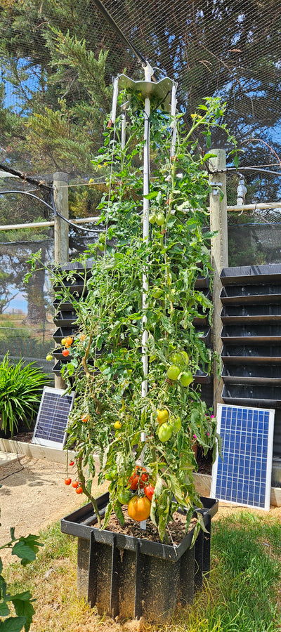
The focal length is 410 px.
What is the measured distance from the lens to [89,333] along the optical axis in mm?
1752

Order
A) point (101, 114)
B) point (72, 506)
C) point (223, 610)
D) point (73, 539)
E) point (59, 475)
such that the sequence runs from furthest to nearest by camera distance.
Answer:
point (101, 114) > point (59, 475) > point (72, 506) > point (73, 539) > point (223, 610)

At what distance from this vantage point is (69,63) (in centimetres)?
405

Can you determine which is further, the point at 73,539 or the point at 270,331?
the point at 270,331

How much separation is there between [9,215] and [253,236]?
12.3 ft

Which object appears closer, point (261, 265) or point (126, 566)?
point (126, 566)

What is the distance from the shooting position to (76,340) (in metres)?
1.93

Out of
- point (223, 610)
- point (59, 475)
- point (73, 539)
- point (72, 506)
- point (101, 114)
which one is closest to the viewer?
point (223, 610)

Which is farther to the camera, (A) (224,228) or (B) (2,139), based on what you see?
(B) (2,139)

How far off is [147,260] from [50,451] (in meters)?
2.72

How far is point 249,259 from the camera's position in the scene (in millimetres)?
4191

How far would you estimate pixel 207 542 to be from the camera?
5.84 ft

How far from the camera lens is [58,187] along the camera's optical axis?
14.2ft

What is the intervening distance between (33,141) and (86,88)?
90cm

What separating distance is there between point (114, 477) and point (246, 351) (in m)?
1.88

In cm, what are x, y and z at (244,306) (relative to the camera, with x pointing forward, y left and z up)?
(325, -82, 7)

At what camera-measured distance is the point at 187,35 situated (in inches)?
105

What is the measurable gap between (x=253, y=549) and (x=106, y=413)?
3.50ft

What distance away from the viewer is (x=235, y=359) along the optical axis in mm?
3182

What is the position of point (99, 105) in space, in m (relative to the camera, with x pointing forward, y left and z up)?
(4.48, 0.45, 2.29)

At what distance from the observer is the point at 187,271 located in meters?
1.43

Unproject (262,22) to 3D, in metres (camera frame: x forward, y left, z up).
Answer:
(2.56, -0.76, 1.82)

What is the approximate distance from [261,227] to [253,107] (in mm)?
1138
